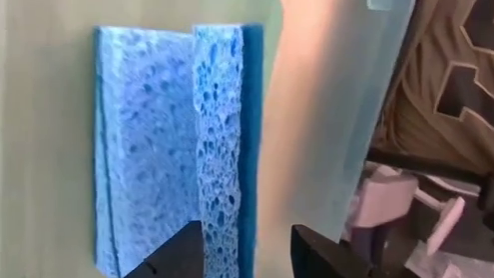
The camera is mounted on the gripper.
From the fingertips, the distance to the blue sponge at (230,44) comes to 6.1 centimetres.
